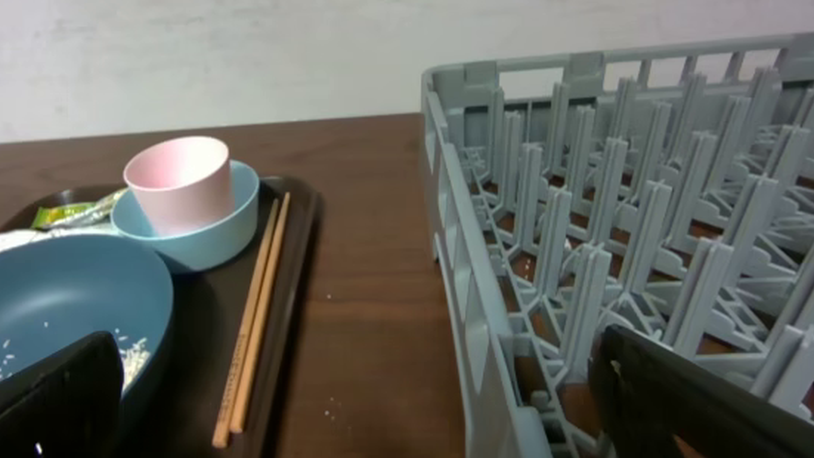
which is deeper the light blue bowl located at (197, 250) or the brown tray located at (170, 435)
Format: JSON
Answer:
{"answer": "light blue bowl"}
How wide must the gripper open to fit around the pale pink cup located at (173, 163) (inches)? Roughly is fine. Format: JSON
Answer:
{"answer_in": 3}
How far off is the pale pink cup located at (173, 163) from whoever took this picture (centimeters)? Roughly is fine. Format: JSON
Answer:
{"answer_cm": 38}
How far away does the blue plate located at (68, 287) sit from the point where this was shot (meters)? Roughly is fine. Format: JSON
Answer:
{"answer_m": 0.35}
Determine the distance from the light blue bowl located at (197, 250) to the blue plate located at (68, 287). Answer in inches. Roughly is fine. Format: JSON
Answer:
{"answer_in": 4}
